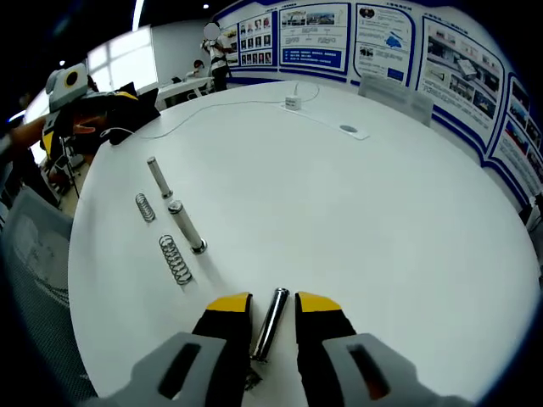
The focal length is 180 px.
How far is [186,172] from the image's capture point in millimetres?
239

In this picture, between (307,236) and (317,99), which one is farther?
(317,99)

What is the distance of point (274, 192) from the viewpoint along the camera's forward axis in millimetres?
206

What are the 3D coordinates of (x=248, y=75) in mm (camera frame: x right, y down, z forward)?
(-523, -2668, 2785)

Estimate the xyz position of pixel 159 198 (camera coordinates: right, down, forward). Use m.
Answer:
(-0.152, -0.014, 0.202)

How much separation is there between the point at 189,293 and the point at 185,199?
4.63 inches

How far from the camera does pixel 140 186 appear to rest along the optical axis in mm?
224

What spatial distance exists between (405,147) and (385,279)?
1.117ft

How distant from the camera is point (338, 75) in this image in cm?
163.9

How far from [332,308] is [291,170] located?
0.605 ft

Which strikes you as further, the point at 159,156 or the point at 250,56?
the point at 250,56

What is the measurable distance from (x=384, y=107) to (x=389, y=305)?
0.857 m

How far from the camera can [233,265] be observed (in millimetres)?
145

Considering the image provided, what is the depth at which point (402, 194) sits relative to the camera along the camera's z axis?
20.6cm

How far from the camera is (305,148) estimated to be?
0.277 m

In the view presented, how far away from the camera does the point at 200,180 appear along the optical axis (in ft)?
0.736

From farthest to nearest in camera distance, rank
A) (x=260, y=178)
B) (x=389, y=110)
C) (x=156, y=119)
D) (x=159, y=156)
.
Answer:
(x=389, y=110) → (x=156, y=119) → (x=159, y=156) → (x=260, y=178)

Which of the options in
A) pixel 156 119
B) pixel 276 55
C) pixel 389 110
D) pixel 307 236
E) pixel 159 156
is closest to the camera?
pixel 307 236

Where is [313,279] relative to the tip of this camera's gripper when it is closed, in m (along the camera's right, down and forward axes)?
(0.028, -0.005, 0.011)

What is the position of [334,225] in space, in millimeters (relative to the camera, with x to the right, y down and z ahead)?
(61, 16, 173)

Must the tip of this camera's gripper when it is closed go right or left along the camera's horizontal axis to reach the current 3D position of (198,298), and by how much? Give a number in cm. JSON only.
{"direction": "left", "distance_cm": 6.6}

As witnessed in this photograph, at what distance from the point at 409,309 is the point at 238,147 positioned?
0.317 meters

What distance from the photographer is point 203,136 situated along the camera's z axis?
325 mm

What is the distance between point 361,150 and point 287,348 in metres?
0.312

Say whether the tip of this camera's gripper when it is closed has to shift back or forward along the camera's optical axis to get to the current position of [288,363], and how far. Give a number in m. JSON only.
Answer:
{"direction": "back", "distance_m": 0.035}

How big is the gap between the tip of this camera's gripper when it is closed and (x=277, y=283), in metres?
0.010

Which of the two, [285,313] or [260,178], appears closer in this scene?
[285,313]
